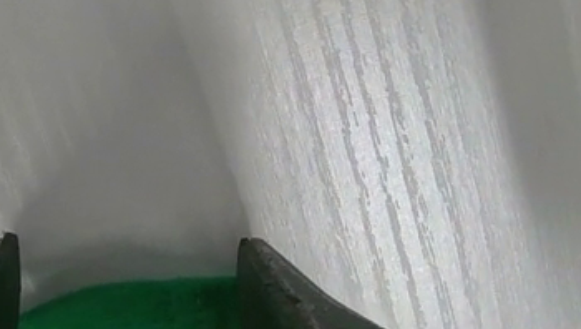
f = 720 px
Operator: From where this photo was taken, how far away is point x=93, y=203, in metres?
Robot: 0.143
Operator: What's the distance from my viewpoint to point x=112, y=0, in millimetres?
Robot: 134
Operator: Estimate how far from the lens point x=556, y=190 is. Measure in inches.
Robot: 6.2
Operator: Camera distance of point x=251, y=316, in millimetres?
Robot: 133
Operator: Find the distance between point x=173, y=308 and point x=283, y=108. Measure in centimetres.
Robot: 4.8
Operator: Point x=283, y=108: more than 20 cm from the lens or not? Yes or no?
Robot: no
